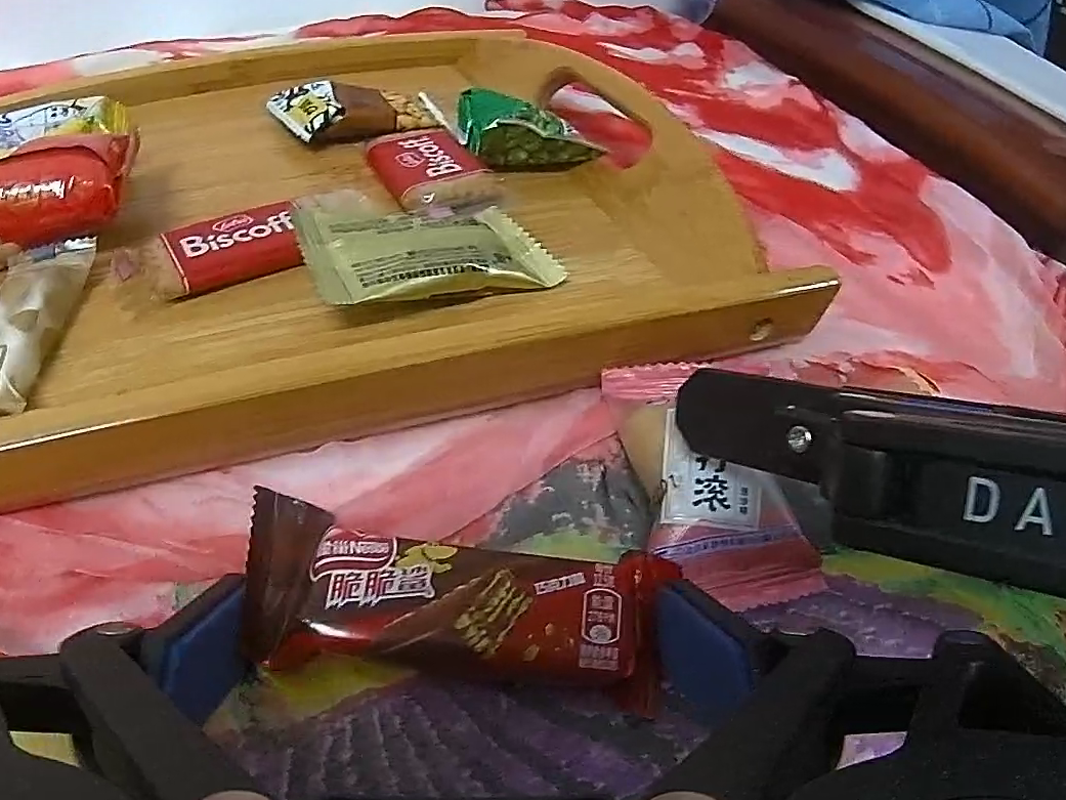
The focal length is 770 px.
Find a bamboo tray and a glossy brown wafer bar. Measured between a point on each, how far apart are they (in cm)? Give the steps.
Bamboo tray: pixel (265, 413), depth ≈ 17.3 cm
Glossy brown wafer bar: pixel (469, 614), depth ≈ 13.1 cm
Difference across the image ≈ 5.8 cm
Depth difference = 17.3 − 13.1 = 4.2 cm
Distance = √(difference across the image² + depth difference²) = √(5.8² + 4.2²) = 7.2 cm
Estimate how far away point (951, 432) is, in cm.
8.7
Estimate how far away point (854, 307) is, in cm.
25.7
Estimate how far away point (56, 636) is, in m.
0.148
